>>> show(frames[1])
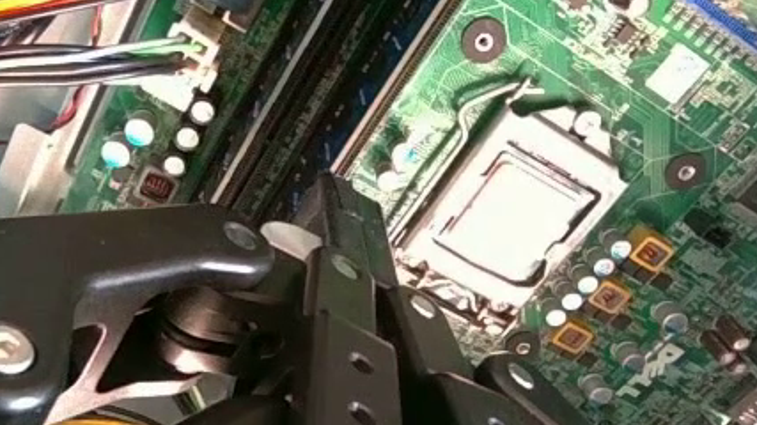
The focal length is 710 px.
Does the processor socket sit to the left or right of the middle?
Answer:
right
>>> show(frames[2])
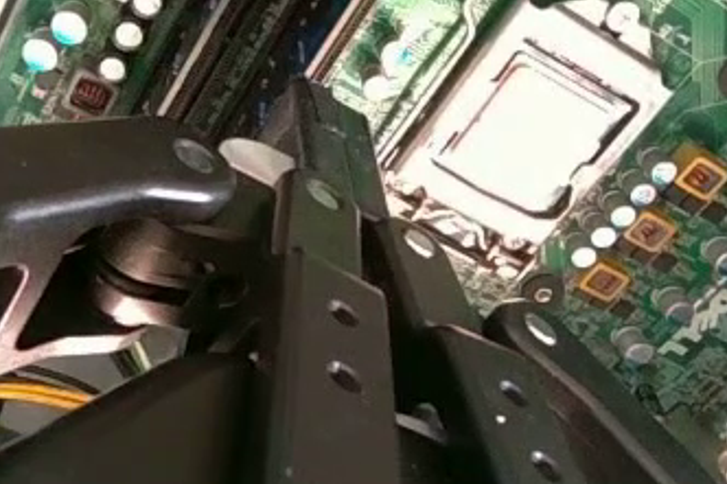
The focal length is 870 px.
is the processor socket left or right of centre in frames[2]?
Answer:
right
